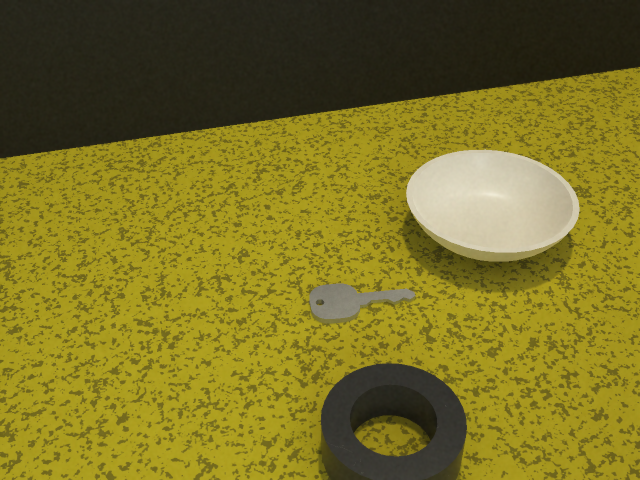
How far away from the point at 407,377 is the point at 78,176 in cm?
23.7

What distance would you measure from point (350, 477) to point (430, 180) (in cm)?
18.1

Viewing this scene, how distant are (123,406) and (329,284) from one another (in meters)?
0.11

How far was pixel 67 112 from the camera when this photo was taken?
1.458 ft

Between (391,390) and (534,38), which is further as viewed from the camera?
(534,38)

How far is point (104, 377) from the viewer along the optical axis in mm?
325

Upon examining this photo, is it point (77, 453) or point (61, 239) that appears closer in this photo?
point (77, 453)

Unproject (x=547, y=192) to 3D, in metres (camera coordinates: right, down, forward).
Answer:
(0.117, -0.024, 0.396)

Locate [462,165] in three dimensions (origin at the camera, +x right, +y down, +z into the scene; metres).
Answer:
(0.076, -0.040, 0.411)

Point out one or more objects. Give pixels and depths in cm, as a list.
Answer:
- bowl (492,204): 40.5 cm

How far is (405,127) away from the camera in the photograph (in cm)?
47.2

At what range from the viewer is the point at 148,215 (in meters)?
0.41

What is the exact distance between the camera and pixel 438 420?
0.928 feet

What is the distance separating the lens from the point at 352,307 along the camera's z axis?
0.35m

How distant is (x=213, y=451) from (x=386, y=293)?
0.11m

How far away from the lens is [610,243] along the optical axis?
386 millimetres

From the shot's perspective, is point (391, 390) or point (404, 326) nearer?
point (391, 390)

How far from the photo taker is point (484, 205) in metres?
0.41
